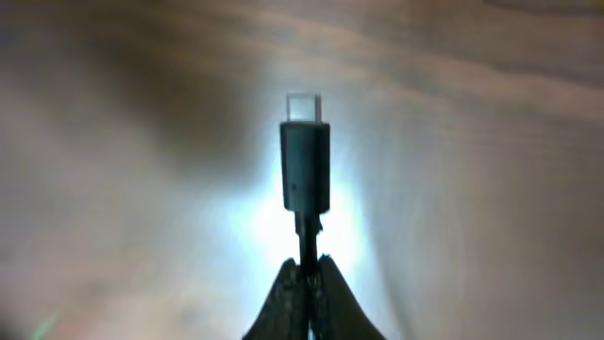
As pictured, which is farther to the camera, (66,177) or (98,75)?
(66,177)

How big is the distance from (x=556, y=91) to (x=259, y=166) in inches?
6.14

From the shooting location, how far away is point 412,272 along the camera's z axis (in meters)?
0.199

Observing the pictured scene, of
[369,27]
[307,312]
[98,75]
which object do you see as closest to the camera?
[307,312]

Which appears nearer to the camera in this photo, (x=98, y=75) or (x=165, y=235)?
(x=98, y=75)

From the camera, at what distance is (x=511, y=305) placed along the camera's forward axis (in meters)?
0.194

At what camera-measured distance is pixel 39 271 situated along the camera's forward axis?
0.283m

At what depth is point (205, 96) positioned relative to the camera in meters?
0.177

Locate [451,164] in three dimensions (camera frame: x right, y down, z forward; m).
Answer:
(0.083, -0.002, 0.165)

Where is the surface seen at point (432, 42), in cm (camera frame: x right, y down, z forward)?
(6.3, -5.9, 14.3)

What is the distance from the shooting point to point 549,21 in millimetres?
130

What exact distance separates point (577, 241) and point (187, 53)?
24.0 centimetres

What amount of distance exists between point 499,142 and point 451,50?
54 millimetres

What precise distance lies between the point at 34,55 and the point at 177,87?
0.097 meters

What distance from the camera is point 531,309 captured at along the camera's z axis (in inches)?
7.58

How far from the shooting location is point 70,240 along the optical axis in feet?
0.837

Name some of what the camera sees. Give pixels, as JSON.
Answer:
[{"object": "thin black charger cable", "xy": [306, 170]}]

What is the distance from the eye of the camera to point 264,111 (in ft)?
0.571
